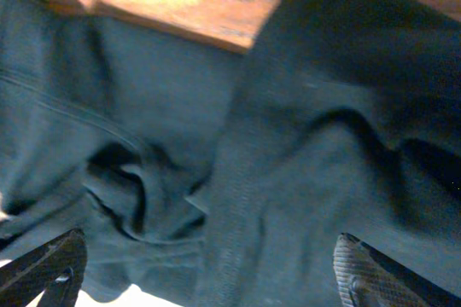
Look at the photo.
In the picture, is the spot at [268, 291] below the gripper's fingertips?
yes

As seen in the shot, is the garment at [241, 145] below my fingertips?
no

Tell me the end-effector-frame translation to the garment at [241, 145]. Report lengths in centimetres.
right: 1.6 centimeters; up: 1.4 centimeters; forward: 6.3 centimeters

